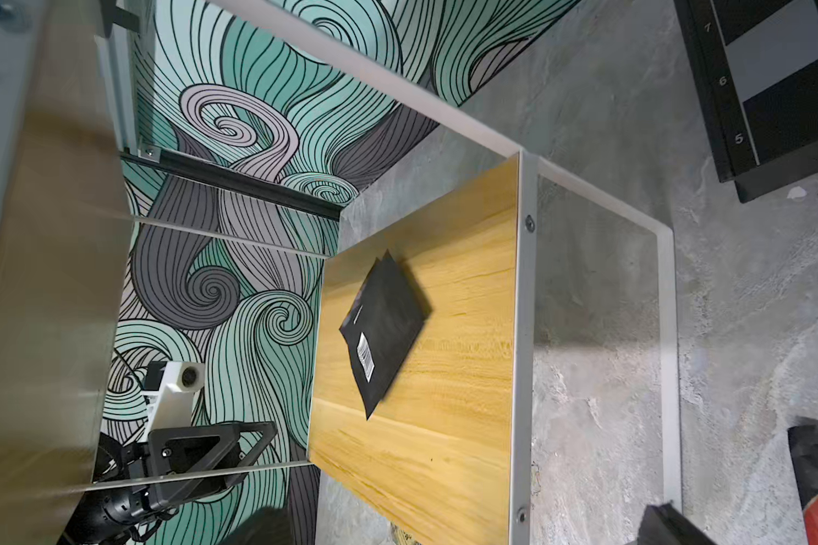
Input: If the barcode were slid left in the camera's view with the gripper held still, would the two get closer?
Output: No
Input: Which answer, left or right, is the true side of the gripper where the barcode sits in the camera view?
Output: Left
